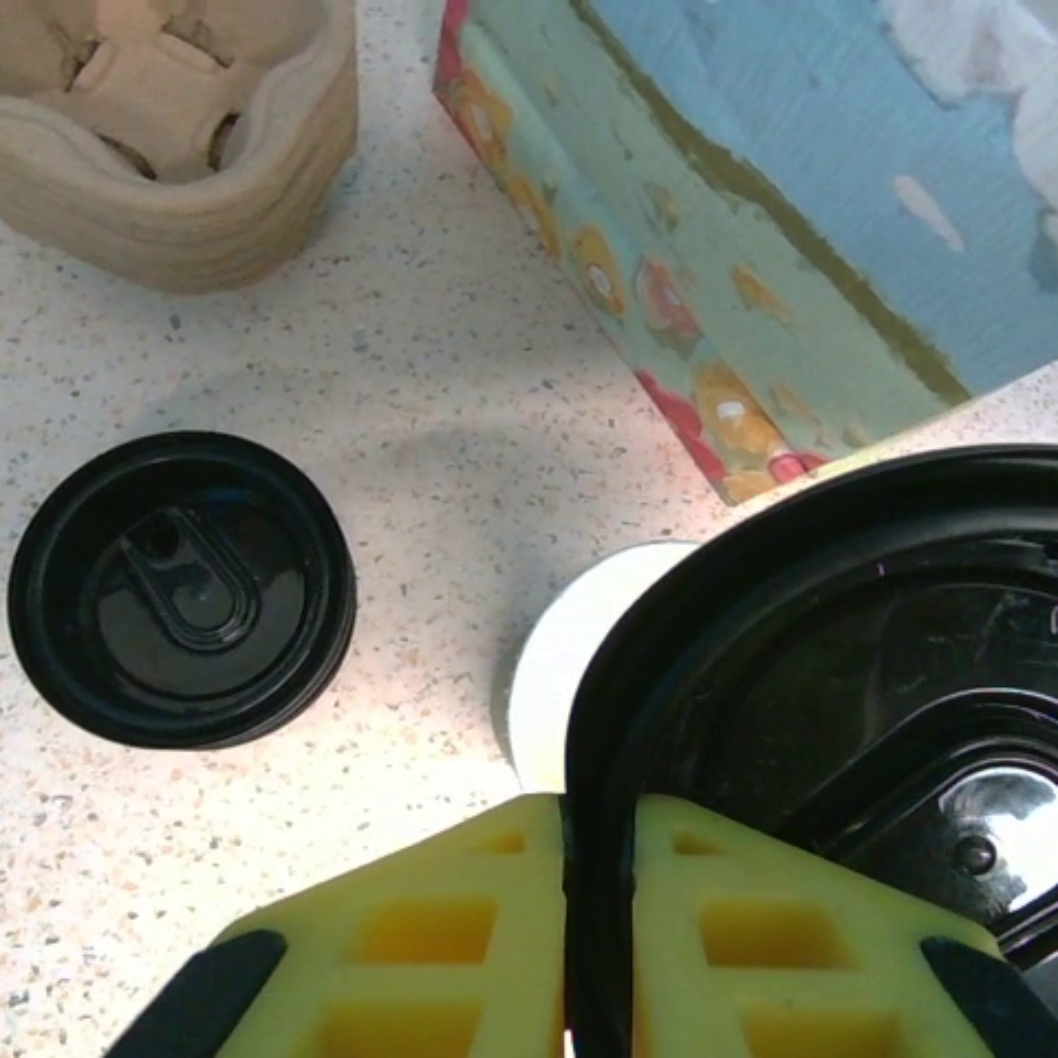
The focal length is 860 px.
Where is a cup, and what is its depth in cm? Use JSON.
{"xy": [556, 673], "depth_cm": 21.0}
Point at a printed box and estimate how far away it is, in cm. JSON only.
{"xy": [765, 245], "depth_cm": 23.0}
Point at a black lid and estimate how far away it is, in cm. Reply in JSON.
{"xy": [876, 706], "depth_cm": 10.1}
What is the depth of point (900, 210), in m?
0.19
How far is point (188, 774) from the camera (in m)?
0.28
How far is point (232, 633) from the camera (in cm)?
25.3
